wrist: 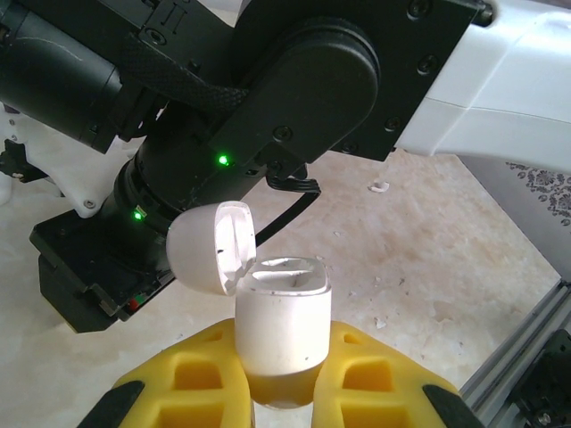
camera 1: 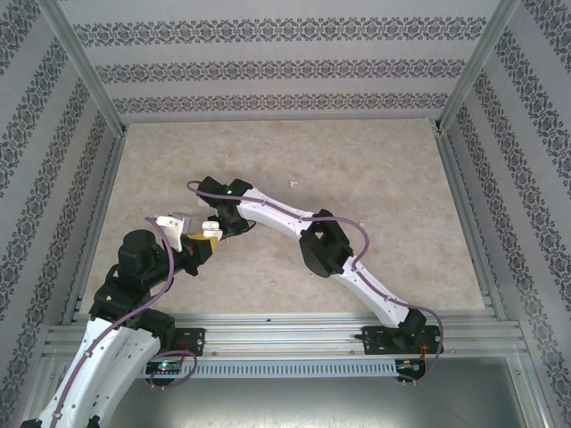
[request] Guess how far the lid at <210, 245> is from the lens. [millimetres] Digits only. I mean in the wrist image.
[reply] 69
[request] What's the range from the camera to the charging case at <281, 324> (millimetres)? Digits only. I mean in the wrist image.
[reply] 66
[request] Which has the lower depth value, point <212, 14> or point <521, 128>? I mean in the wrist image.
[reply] point <521, 128>
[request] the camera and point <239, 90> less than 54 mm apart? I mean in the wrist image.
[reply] no
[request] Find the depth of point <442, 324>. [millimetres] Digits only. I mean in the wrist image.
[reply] 428
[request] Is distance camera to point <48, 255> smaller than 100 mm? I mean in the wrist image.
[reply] no
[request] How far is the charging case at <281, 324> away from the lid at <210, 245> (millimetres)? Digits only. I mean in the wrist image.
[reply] 20
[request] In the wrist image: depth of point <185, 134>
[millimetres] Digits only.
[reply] 146
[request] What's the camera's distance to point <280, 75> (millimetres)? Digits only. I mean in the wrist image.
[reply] 97
